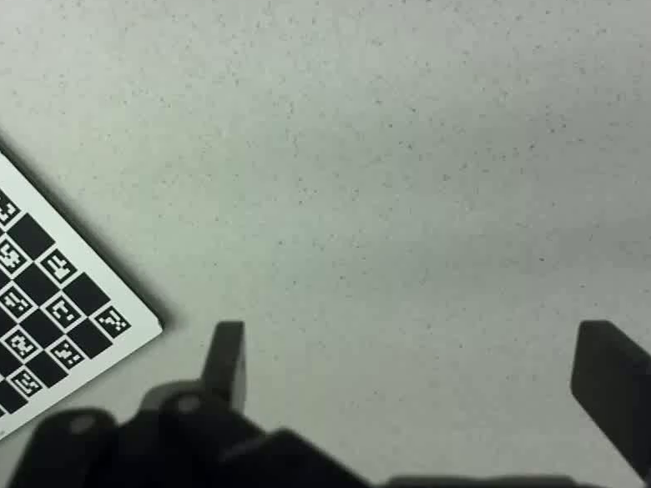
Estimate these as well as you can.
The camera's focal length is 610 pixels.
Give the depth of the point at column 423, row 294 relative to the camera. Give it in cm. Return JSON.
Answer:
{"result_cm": 46.0}
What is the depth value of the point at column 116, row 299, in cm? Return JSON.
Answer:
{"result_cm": 47.8}
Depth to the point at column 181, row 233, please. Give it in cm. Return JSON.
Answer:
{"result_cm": 46.5}
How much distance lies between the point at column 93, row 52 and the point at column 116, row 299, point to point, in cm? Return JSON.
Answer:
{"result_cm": 18.8}
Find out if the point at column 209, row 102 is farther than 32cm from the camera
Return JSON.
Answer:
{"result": true}
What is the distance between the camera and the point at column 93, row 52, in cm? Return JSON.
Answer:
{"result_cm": 40.8}
